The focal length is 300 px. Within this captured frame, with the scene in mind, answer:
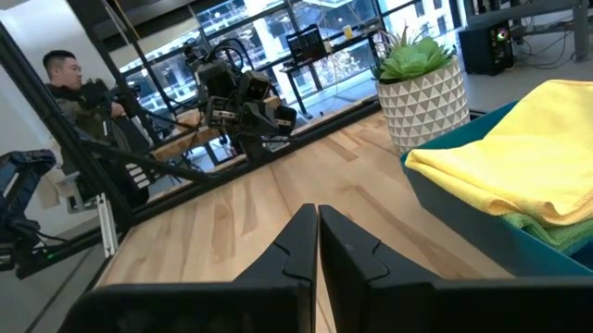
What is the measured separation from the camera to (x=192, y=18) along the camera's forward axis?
127.32 inches

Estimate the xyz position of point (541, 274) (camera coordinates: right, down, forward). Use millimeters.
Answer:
(184, 80, 223)

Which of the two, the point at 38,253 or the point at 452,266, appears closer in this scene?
the point at 452,266

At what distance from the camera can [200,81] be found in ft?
1.87

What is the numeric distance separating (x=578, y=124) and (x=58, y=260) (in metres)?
1.00

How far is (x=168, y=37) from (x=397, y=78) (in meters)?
3.39

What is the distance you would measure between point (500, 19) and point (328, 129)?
3.07 m

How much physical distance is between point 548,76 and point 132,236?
3198 millimetres

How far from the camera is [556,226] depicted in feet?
0.75

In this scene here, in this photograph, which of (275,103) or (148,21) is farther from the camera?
(148,21)

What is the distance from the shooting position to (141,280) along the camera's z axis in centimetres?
49.4

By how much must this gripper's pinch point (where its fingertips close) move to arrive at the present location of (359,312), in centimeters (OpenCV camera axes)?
(0.4, 1.3, -4.3)

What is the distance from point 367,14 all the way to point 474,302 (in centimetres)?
410.6

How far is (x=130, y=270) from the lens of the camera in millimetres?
539

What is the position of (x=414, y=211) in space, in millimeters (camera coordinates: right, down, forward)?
(151, 56, 379)

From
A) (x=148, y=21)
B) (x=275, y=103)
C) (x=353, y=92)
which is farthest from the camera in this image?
(x=353, y=92)

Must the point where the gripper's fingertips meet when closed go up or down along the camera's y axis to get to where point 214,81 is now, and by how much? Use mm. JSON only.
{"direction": "up", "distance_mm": 178}

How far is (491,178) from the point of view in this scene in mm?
268

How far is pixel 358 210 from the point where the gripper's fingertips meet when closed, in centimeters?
33.2

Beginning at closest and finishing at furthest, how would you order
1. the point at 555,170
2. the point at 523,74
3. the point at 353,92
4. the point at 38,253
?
the point at 555,170 → the point at 38,253 → the point at 523,74 → the point at 353,92

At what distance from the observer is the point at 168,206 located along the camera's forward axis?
748 millimetres

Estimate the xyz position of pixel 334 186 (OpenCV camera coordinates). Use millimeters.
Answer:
(70, 34, 518)

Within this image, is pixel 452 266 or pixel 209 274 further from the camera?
pixel 209 274

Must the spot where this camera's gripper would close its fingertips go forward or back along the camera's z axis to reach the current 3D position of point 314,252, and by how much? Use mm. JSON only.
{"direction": "back", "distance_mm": 39}

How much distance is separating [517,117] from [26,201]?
975 millimetres

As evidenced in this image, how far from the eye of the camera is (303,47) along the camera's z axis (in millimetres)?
3557

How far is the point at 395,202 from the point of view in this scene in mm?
410
